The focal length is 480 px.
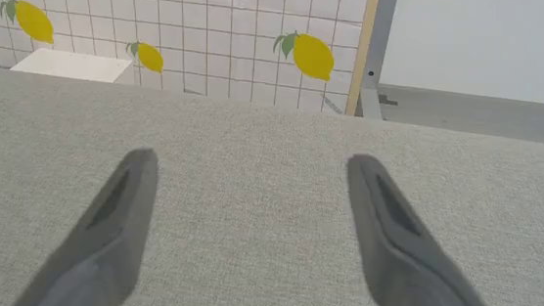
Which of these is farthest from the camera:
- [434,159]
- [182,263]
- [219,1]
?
[219,1]

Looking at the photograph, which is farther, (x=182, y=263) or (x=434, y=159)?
(x=434, y=159)

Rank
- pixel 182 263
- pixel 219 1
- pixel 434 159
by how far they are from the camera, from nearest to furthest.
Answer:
pixel 182 263 → pixel 434 159 → pixel 219 1

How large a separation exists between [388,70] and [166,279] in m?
0.934

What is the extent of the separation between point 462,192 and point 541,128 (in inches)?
35.66

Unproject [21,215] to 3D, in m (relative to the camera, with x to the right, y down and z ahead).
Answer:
(-0.160, 0.040, 0.300)

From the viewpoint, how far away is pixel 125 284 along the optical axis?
3.35 inches

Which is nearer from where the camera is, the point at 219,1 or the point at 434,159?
the point at 434,159

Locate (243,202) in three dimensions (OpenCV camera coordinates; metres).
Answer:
(-0.019, 0.034, 0.331)

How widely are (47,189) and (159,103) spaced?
0.480ft

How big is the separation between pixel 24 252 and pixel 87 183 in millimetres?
68

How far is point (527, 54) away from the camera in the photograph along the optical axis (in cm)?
104.5

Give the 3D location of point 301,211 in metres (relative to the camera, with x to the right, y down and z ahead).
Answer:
(0.020, 0.039, 0.330)

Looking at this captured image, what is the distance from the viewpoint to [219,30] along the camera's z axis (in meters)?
0.925

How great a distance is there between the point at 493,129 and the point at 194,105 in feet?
3.008

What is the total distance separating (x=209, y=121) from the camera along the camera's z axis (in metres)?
0.420

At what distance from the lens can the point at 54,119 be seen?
398 mm

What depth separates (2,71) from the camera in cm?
46.7

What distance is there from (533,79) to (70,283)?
118.1cm

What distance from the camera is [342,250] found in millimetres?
304

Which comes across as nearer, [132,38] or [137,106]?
[137,106]

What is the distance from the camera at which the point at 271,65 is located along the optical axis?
950mm

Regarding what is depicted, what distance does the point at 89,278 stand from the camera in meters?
0.075
